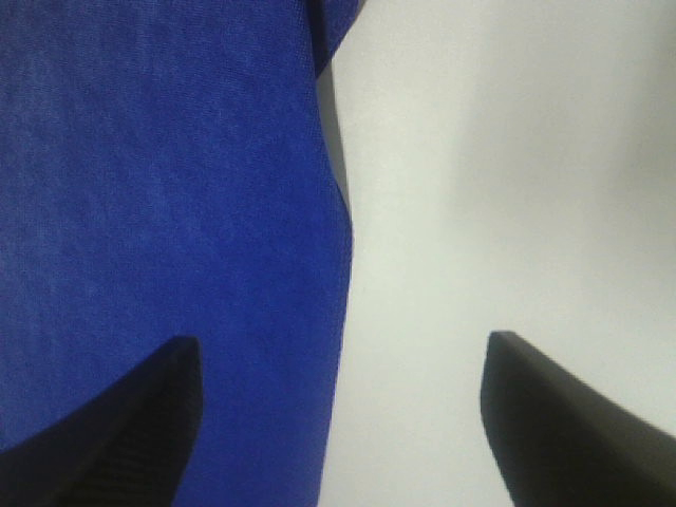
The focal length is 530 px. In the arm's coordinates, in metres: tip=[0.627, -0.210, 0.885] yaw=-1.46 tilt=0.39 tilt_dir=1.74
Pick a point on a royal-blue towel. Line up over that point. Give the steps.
Royal-blue towel: pixel (172, 206)
Going straight down, the gripper lands at: (446, 199)
Error right in the picture ~ -0.147 m
Error up in the picture ~ -0.021 m
Picture right, in the arm's axes = (cos(yaw), sin(yaw)) = (cos(-1.46), sin(-1.46)) = (0.111, -0.994)
Picture up, in the arm's axes = (-sin(yaw), cos(yaw)) = (0.994, 0.111)
Move = error right * picture right + error up * picture up = -0.147 * (0.111, -0.994) + (-0.021) * (0.994, 0.111) = (-0.037, 0.144) m
Target = tip + move = (0.627, -0.210) + (-0.037, 0.144) = (0.590, -0.066) m
Length of the move = sqrt((-0.037)**2 + 0.144**2) = 0.149 m
Lined up before the move (within 0.02 m)? 0.149 >= 0.02, so no
